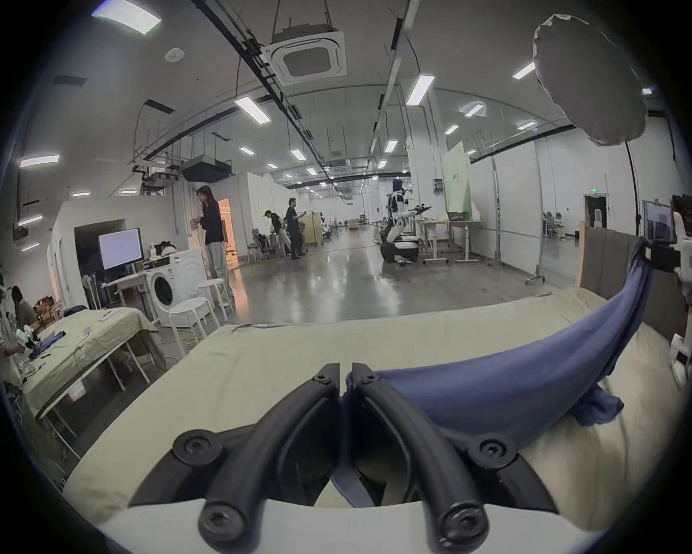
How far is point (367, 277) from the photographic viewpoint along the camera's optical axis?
10.259ft

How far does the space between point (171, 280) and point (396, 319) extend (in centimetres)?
224.8

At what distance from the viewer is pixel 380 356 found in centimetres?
55.3

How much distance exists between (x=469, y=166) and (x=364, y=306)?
11.142 feet

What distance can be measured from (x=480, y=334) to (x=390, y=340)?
1.009ft

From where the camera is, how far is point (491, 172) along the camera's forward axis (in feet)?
8.178

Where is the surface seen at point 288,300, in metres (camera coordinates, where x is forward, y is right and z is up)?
(2.590, -0.745, -0.290)

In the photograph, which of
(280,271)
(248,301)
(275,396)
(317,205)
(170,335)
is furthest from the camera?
(317,205)

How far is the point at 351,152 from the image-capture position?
7.384 m

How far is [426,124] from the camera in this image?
4.648m

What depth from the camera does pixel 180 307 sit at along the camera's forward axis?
3.975 feet

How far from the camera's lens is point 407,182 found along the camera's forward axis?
7.076 meters

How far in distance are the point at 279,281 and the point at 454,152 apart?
159.06 inches

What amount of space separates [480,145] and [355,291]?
932.6cm

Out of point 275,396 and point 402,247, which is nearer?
point 275,396

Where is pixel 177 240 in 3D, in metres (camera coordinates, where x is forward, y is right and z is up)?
(5.498, -5.862, 1.309)

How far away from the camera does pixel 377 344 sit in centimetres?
61.5

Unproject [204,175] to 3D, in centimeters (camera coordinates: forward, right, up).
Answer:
(502.2, -454.7, 329.3)

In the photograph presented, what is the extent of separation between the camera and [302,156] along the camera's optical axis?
6616 mm

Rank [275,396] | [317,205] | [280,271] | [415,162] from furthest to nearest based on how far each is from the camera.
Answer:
[317,205]
[415,162]
[280,271]
[275,396]

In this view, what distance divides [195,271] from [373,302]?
6.947 ft

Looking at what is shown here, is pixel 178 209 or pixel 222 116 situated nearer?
pixel 222 116

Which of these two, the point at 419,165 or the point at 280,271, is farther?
the point at 419,165
